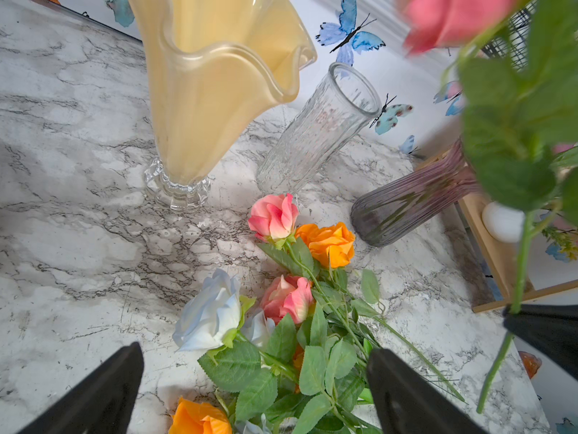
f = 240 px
How far left or right should I steer the arm to line up with the pink rose @ (288,297)? Use a full sentence.
Answer: The left/right displacement of the pink rose @ (288,297) relative to the tool tip is 39 mm right.
What side-to-side motion aligns the claw with the orange rose @ (328,241)? Use a full sentence.
Answer: The TCP must translate sideways to align with the orange rose @ (328,241), by 99 mm right.
Could you tell me how far to the left or right the pale blue-white rose @ (211,315) is from the fingers? Use a full sentence.
Answer: The sideways correction needed to align the end effector with the pale blue-white rose @ (211,315) is 35 mm left.
How far must you still advance to be level with the orange rose @ (328,241)? Use a full sentence.
Answer: Projected onto the approach axis, the distance from the fingertips to the orange rose @ (328,241) comes to 214 mm.
